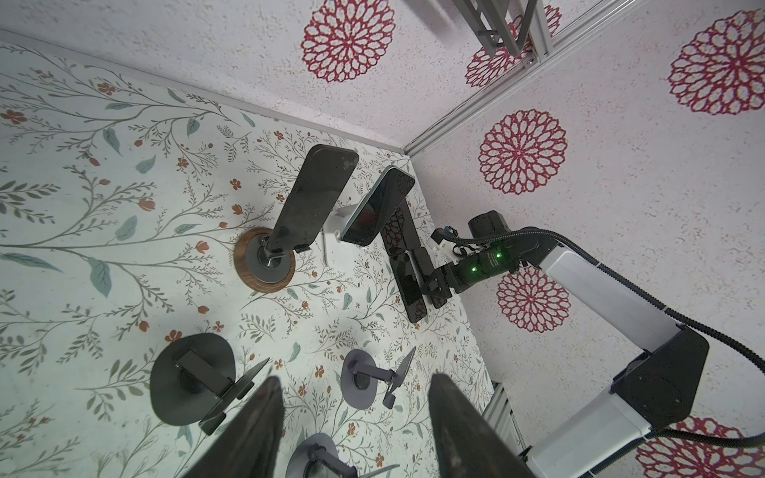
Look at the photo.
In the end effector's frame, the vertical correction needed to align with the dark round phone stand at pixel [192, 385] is 174mm down.
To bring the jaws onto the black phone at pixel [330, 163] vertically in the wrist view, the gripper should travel 25mm up.
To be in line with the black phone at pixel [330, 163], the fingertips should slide 27mm left.
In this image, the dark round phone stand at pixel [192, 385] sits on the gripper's left.
